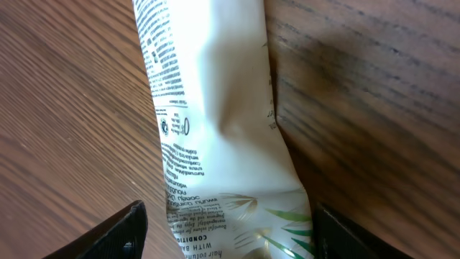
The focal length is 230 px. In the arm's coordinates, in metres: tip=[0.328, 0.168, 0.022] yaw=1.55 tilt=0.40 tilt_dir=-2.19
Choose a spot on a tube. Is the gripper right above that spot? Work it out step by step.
Tube: pixel (238, 208)
Going straight down, the gripper lands at: (227, 214)
Offset right in the image ≈ 0.008 m
Offset up in the image ≈ 0.009 m
Image right, in the arm's axes = (cos(yaw), sin(yaw)) = (cos(1.55), sin(1.55)) = (0.021, 1.000)
Image up, in the arm's axes = (-sin(yaw), cos(yaw)) = (-1.000, 0.021)
Move = offset right × image right + offset up × image up = 0.008 × (0.021, 1.000) + 0.009 × (-1.000, 0.021) = (-0.009, 0.008) m
New position = tip + move = (0.328, 0.168) + (-0.009, 0.008) = (0.319, 0.176) m
Distance to move = √((-0.009)² + 0.008²) = 0.012 m
Lined up (within 0.02 m)? 0.012 < 0.02, so yes
